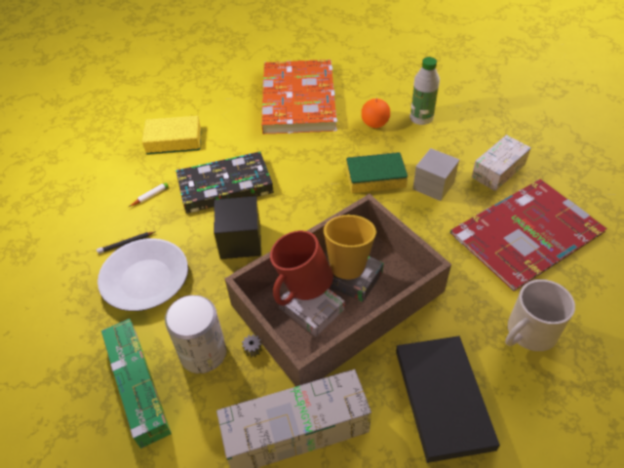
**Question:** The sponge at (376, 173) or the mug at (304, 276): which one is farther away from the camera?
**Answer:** sponge

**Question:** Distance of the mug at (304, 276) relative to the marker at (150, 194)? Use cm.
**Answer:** 42.0

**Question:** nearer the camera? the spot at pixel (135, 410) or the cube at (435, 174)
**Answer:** spot at pixel (135, 410)

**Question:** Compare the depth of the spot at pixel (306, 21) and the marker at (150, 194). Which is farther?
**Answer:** spot at pixel (306, 21)

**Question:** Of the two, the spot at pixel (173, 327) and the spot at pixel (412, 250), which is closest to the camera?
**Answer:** spot at pixel (173, 327)

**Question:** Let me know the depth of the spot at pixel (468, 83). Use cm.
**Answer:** 135.5

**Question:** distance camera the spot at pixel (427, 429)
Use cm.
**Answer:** 80.2

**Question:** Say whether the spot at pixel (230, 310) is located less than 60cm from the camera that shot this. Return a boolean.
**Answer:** false

